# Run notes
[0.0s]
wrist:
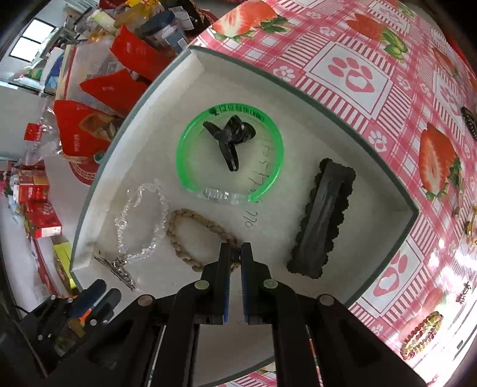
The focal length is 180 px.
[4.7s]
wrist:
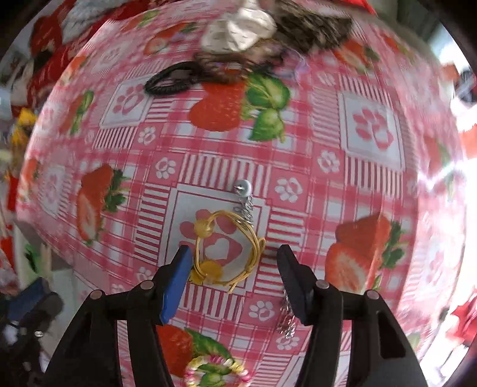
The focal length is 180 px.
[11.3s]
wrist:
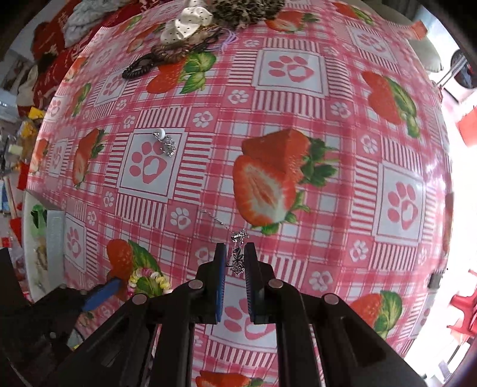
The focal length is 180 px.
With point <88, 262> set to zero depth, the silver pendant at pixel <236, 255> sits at -1.7 inches.
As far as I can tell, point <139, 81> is 7.2 inches from the camera.
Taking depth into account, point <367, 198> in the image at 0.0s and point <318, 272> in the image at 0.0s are 2.5 inches apart.
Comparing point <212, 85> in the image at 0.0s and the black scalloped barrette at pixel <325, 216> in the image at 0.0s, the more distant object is point <212, 85> in the image at 0.0s.
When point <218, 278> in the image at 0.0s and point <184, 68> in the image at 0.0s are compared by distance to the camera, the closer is point <218, 278> in the image at 0.0s.
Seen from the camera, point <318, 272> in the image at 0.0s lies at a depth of 4.4 inches.
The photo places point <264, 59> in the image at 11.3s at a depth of 6.0 inches.
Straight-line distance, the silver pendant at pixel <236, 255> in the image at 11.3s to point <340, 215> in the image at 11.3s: 3.5 inches.
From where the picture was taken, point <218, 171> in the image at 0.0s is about 5.1 inches away.
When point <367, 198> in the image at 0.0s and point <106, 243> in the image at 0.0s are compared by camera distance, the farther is point <106, 243> in the image at 0.0s.
